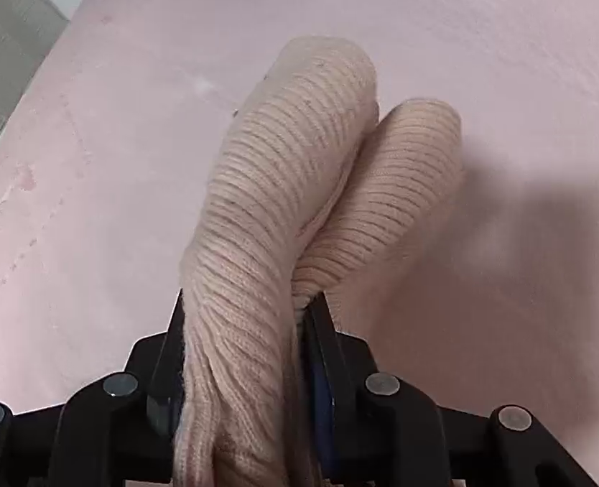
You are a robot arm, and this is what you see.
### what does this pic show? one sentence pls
A black two-fingered gripper has a folded, ribbed beige-pink knit item between its fingers, above a pale pink surface.

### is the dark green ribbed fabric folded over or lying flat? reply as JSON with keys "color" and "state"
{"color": "beige-pink, not dark green", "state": "folded over"}

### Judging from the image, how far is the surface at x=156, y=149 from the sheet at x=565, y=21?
0.457 m.

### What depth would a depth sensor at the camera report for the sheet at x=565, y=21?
0.312 m.

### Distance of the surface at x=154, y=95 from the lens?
0.564 m.

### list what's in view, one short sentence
A ribbed knit item, black gripper fingers, a pale pink surface and a bit of grey in the top left corner.

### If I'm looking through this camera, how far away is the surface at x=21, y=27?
1.780 m.

